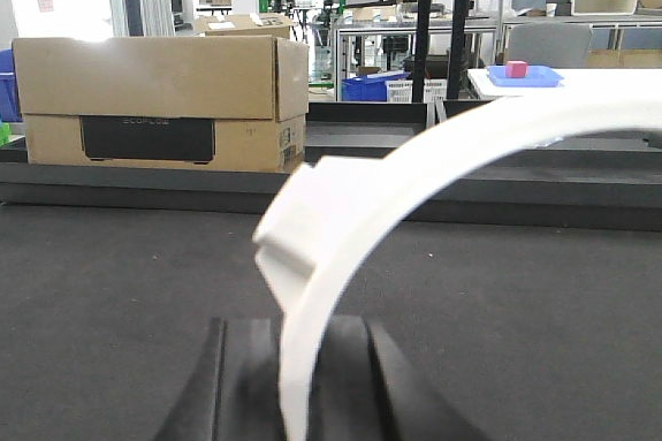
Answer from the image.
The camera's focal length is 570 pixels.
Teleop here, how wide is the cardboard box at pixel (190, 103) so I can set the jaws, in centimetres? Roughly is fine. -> 22 centimetres
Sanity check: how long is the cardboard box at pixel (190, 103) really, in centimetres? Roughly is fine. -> 50 centimetres
